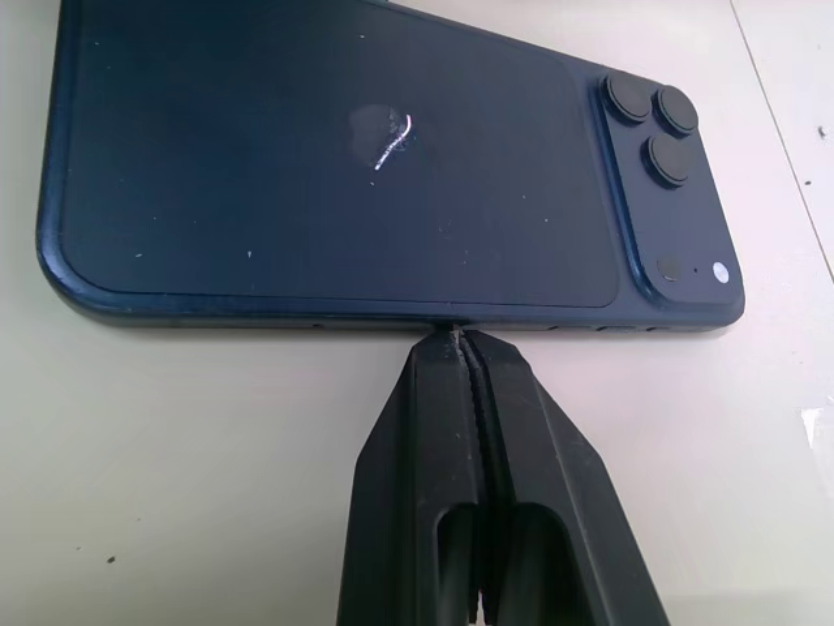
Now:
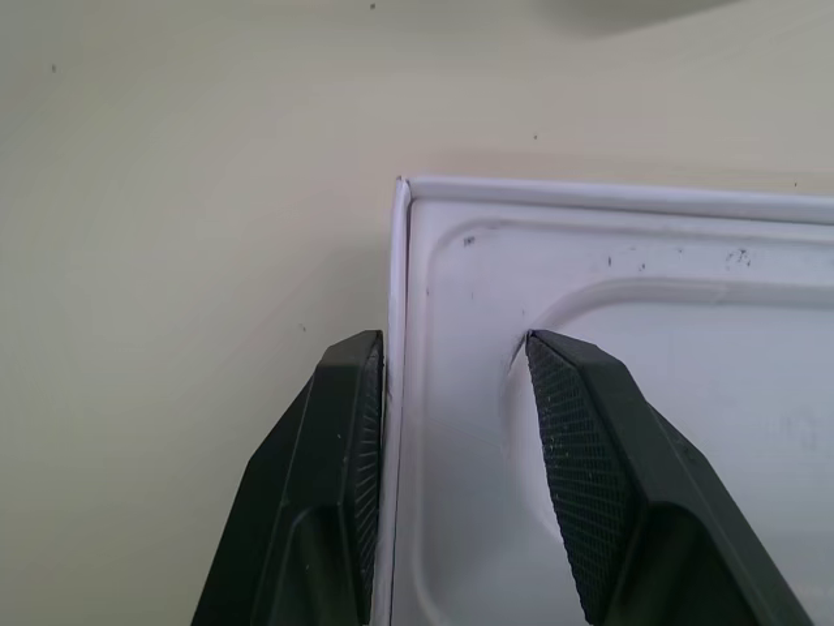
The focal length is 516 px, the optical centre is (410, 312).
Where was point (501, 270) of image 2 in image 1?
out of view
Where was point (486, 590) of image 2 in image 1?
out of view
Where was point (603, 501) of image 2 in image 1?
on the gripper
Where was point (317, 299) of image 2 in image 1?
out of view
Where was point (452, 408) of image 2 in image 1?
out of view
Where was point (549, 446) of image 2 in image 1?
on the gripper
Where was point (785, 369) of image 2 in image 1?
out of view
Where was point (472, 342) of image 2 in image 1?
out of view
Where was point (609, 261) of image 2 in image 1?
out of view
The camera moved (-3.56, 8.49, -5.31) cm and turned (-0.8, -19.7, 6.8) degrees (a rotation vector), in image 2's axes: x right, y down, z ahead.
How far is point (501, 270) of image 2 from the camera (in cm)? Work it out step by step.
In image 1: out of view, so can't triangulate
Depth: about 10.7 cm
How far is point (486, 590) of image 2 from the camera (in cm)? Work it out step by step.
In image 1: out of view, so can't triangulate
Depth: about 9.1 cm
